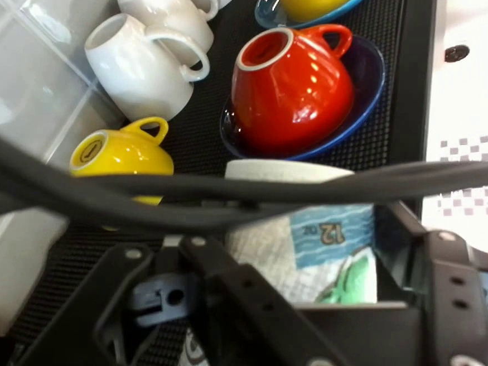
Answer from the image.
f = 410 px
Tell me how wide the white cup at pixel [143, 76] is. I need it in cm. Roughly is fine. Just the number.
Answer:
12
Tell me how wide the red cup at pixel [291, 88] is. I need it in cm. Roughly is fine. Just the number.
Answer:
9
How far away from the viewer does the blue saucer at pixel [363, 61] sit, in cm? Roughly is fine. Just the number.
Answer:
31
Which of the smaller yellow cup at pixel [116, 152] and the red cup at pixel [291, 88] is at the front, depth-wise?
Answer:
red cup
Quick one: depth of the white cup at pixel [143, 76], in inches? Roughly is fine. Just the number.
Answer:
16
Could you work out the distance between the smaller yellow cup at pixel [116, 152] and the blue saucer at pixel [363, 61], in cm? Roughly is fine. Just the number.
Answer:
21
